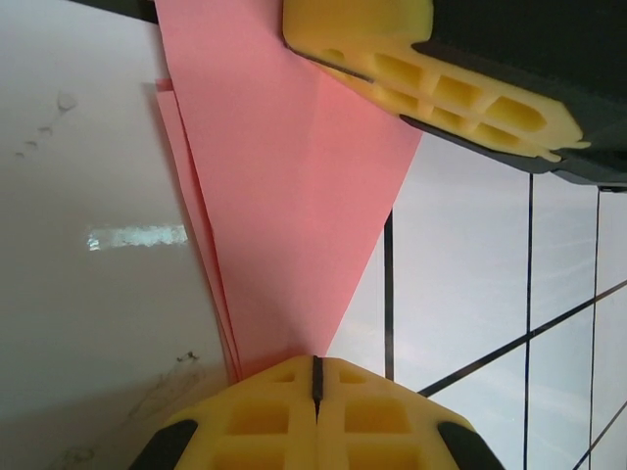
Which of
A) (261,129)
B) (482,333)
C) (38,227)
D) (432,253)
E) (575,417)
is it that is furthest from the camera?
(575,417)

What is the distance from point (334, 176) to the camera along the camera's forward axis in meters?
0.099

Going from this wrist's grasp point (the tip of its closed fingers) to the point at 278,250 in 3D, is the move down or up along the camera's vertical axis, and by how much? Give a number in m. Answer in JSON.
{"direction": "up", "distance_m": 0.031}

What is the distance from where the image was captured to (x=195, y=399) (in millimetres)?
79

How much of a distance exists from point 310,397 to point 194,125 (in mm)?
56

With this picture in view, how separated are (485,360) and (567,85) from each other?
0.423ft

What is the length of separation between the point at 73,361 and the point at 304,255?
0.051 meters

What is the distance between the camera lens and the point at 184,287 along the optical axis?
0.077m

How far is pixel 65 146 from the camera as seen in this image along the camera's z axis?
0.063m

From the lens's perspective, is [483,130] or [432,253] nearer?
[483,130]

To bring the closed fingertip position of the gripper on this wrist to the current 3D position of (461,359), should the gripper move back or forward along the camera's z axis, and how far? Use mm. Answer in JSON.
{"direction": "forward", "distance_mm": 50}

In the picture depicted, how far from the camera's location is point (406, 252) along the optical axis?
4.71 inches

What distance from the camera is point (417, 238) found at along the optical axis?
123 mm

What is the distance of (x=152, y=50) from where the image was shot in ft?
0.231

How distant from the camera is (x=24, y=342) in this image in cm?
6.1

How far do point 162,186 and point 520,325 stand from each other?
16.8 cm

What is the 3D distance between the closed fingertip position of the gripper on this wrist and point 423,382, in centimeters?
5.3

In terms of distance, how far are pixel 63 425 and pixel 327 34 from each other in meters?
0.084

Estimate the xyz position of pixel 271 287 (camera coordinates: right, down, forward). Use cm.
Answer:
(-0.9, 1.2, 8.9)

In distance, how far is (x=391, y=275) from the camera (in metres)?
0.116

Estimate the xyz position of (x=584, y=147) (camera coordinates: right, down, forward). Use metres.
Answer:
(0.051, -0.017, 0.072)

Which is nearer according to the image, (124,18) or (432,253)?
(124,18)

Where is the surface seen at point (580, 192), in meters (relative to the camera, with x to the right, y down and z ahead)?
(0.151, -0.025, 0.216)

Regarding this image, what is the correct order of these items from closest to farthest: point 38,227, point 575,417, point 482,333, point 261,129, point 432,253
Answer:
point 38,227 → point 261,129 → point 432,253 → point 482,333 → point 575,417

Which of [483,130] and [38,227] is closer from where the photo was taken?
[38,227]

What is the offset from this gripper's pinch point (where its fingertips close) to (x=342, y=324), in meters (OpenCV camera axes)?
(0.007, -0.011, 0.010)
